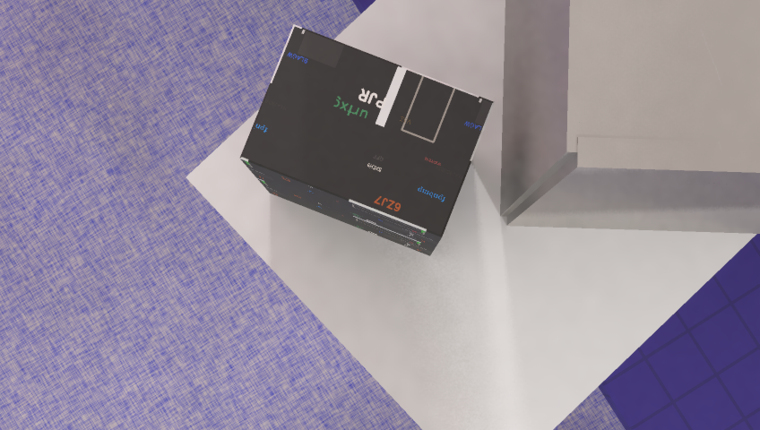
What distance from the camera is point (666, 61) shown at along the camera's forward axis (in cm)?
45.8

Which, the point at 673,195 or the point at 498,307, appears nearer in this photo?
the point at 673,195

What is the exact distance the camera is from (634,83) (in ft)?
1.502

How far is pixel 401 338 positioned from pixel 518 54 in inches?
6.41

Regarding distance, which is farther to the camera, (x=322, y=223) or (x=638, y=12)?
(x=322, y=223)

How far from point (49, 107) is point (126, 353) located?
271 mm

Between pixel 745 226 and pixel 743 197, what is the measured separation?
0.142m

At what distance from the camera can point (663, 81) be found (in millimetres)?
458

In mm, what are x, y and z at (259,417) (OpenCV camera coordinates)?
(-124, 209, 1451)

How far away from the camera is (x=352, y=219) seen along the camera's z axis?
0.675 meters

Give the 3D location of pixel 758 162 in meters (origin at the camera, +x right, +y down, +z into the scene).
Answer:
(0.122, -0.017, 0.455)

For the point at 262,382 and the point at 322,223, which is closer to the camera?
the point at 322,223

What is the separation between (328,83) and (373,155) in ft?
0.113

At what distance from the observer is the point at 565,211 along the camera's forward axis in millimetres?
625

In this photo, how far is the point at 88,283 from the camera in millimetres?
1463

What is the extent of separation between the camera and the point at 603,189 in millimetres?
523

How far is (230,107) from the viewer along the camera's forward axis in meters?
1.477
